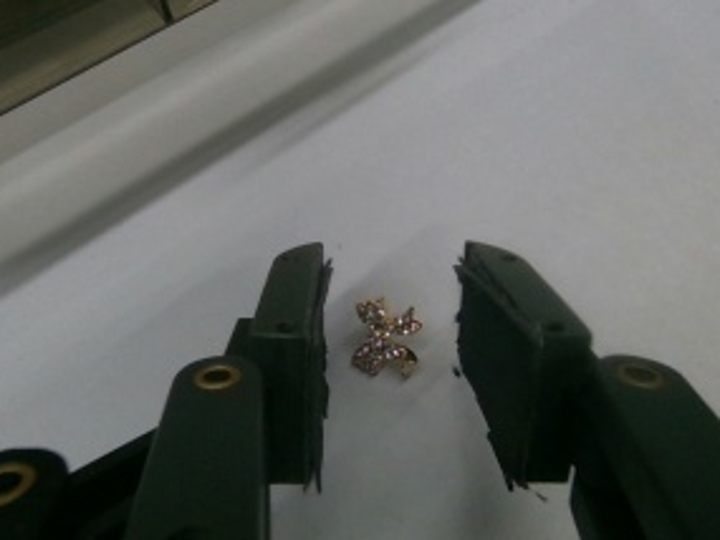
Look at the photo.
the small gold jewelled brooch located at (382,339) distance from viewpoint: 12.0 centimeters.
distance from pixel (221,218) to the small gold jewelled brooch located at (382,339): 5.0 centimeters.
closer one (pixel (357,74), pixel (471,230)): Pixel (471,230).
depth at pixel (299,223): 13.3 centimeters.
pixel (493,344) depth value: 8.4 centimeters.
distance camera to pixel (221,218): 13.3 centimeters.
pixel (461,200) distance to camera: 13.7 centimeters.
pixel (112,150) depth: 14.2 centimeters.
